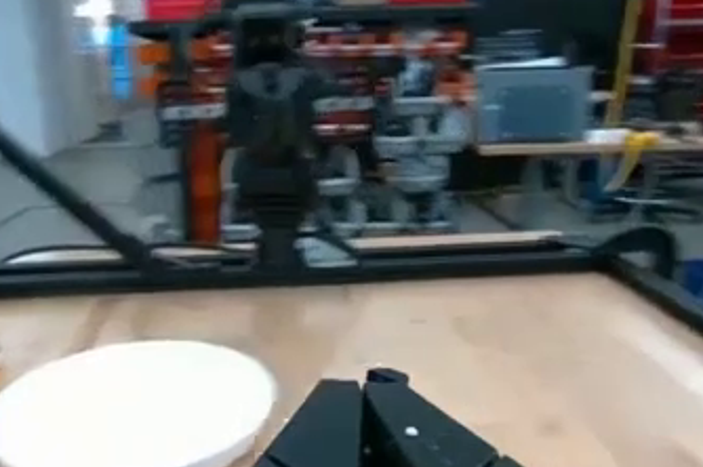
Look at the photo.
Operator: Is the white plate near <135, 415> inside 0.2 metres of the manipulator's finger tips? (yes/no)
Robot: No
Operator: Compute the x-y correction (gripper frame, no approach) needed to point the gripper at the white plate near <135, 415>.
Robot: Left by 0.118 metres, down by 0.197 metres
